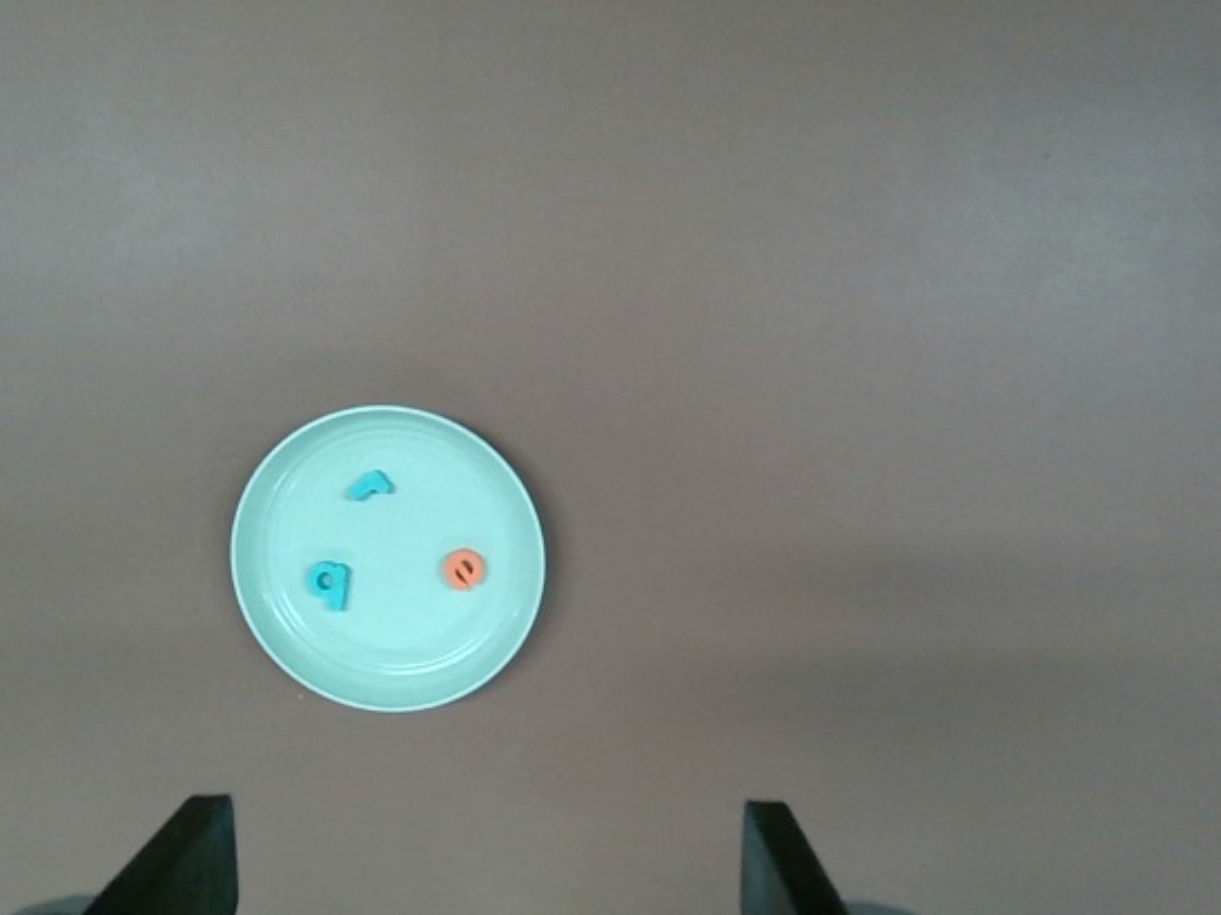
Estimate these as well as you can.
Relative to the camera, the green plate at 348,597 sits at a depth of 22 inches.
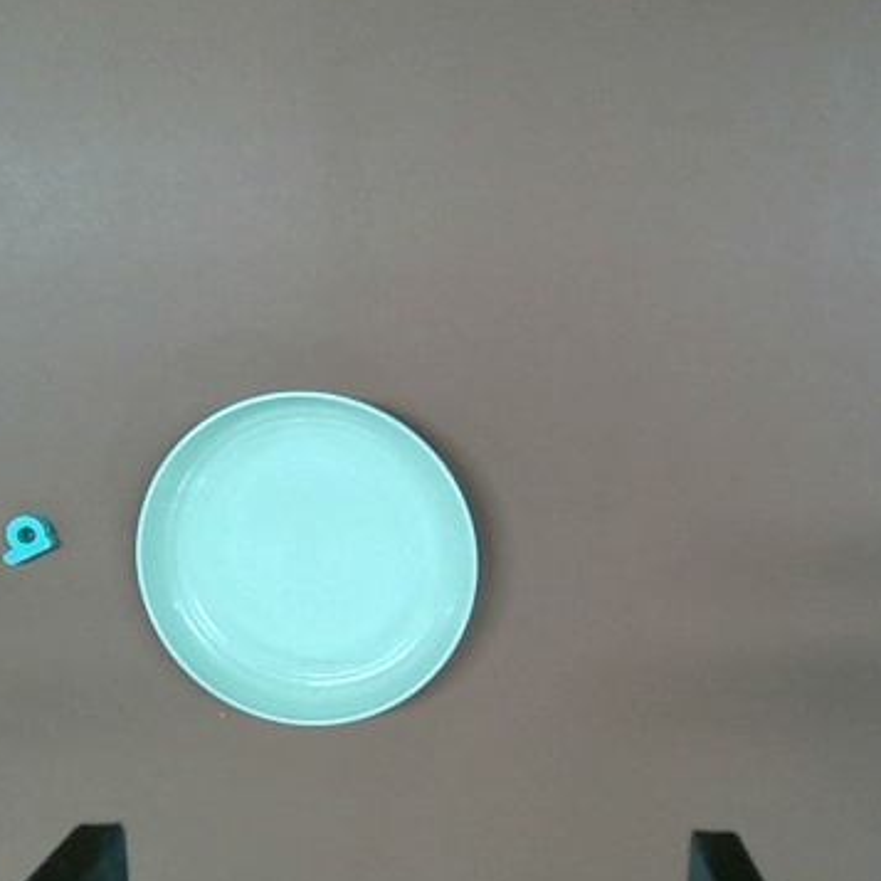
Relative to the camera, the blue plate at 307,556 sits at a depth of 23 inches.
